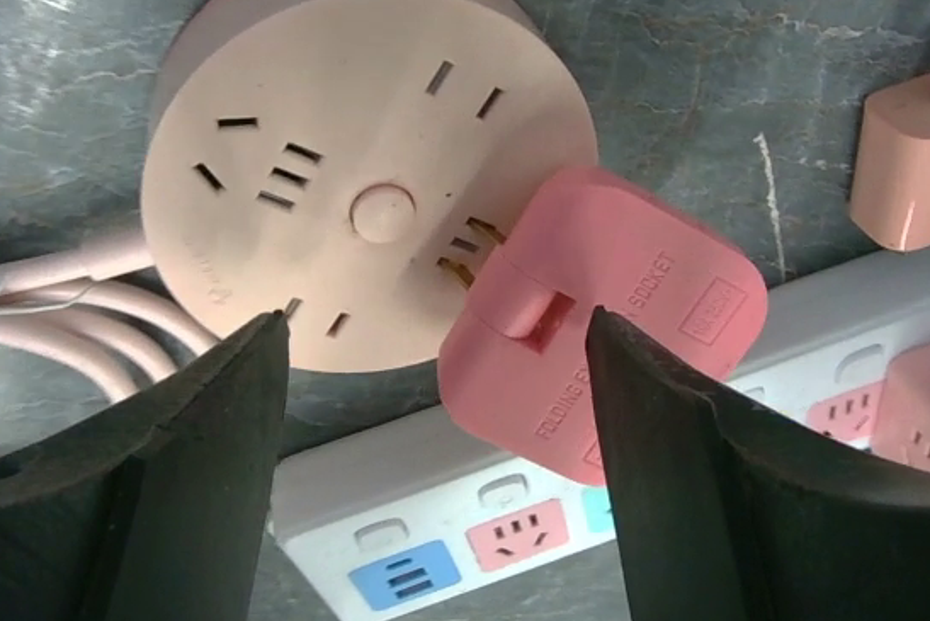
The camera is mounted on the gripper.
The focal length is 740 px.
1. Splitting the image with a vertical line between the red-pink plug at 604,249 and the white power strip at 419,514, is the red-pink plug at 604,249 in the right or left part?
right
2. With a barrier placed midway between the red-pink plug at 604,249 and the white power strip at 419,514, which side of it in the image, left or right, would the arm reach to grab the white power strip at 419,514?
left
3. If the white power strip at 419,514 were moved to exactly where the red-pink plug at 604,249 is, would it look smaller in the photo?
no
